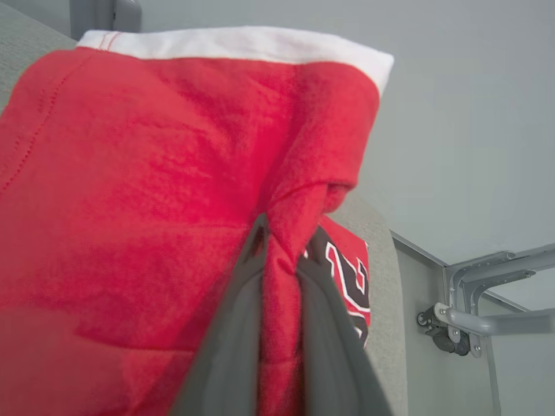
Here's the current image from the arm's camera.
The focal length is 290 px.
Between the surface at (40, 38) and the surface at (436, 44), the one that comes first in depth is the surface at (40, 38).
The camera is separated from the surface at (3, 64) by 18 cm.
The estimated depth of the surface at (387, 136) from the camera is 56 cm.
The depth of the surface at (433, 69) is 44 cm.
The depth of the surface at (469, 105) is 47 cm.
